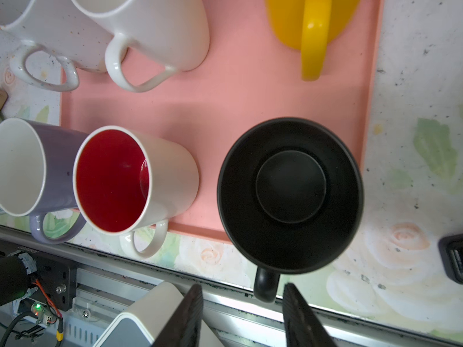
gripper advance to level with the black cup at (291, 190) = 11.1 cm
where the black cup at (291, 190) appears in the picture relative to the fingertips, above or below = above
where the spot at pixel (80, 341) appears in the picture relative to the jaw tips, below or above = below
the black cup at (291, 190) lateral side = right
